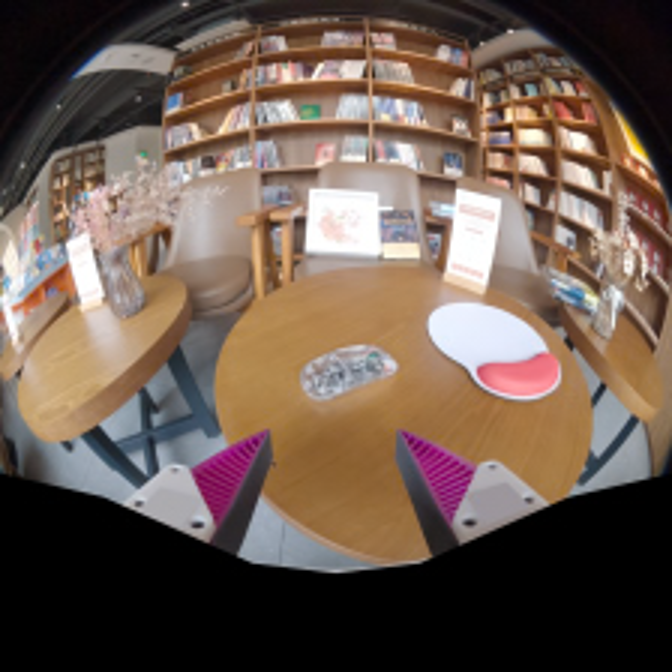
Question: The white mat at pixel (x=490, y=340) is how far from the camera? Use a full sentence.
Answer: From the viewpoint of this photo, the white mat at pixel (x=490, y=340) is 14.8 inches away.

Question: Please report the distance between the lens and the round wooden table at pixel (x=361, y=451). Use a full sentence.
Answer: The z-distance from the camera to the round wooden table at pixel (x=361, y=451) is 9.0 inches.

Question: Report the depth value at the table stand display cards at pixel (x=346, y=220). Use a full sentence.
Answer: The table stand display cards at pixel (x=346, y=220) sits 39.4 inches from the camera.

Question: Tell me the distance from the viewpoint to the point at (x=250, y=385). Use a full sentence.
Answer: The camera sees the point at (x=250, y=385) at a depth of 11.8 inches.

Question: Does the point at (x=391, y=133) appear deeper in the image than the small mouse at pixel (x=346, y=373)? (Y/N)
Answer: Y

